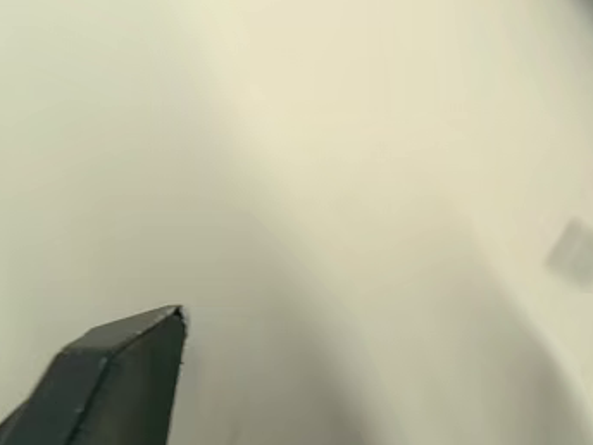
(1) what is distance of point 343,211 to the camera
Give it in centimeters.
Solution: 13.6 cm
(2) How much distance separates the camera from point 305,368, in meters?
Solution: 0.118 m
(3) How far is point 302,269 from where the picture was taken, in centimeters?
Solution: 12.8 cm
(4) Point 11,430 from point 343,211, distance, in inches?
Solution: 3.2 in
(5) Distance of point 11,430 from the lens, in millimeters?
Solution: 67 mm
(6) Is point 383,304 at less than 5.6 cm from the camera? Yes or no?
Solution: no
